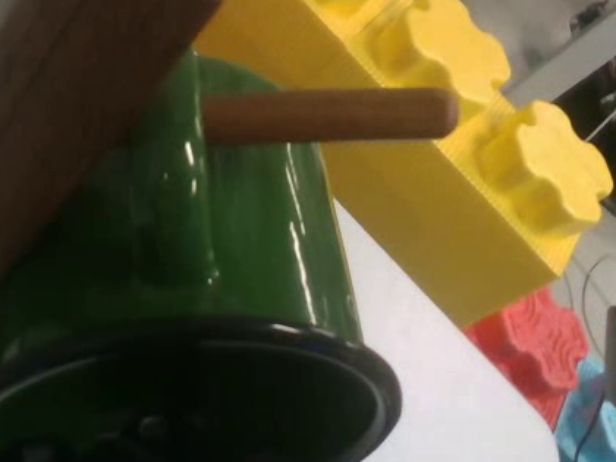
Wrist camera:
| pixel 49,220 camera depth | 15.5 centimeters |
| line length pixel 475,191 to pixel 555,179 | 7.3 centimeters |
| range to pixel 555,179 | 86.1 centimeters |
